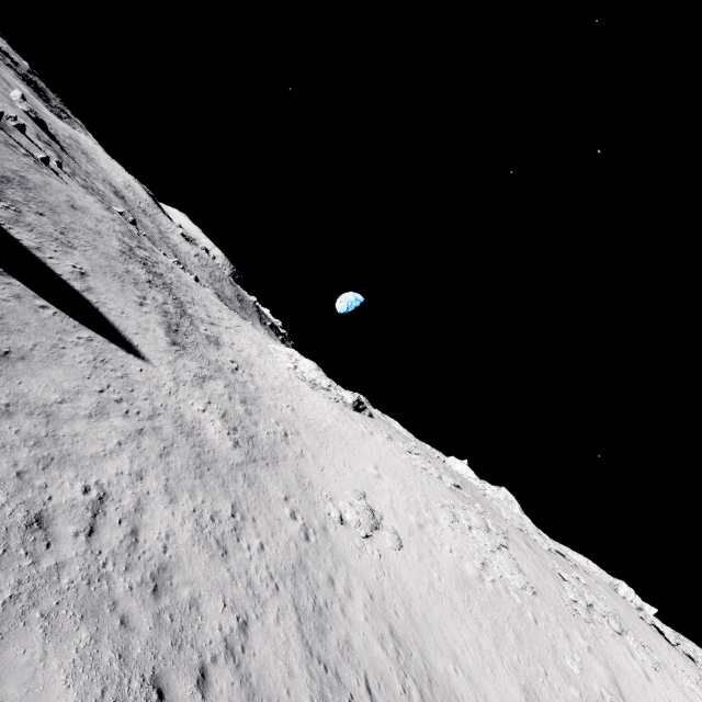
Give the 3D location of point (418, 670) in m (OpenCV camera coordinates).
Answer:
(2.52, 11.96, 13.13)

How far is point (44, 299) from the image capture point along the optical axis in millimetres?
15133

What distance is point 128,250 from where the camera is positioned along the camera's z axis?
31.9 m

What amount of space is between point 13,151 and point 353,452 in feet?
111

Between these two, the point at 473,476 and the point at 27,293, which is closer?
the point at 27,293

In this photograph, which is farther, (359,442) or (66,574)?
(359,442)

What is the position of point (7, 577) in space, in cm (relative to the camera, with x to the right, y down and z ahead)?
(-609, 401, 621)

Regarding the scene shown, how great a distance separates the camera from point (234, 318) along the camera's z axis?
49906mm

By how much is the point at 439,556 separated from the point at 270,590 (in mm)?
14534

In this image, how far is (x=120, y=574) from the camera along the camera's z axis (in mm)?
7902

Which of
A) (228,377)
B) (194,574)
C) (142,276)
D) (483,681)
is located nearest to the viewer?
(194,574)

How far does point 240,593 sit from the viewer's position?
10.1 metres

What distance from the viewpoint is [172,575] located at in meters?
8.94

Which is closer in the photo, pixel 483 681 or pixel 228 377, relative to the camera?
pixel 483 681

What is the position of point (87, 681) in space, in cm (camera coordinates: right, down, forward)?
(-437, 548, 582)

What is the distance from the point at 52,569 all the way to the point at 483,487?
1827 inches

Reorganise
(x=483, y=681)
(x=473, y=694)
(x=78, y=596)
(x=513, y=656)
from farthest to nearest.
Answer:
(x=513, y=656)
(x=483, y=681)
(x=473, y=694)
(x=78, y=596)

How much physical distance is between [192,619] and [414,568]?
1431 cm

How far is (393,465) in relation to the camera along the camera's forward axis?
102 feet

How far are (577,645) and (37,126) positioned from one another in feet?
374

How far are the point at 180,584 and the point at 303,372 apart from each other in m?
31.1

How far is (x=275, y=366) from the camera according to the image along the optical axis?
38750 millimetres

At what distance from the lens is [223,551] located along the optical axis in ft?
36.2
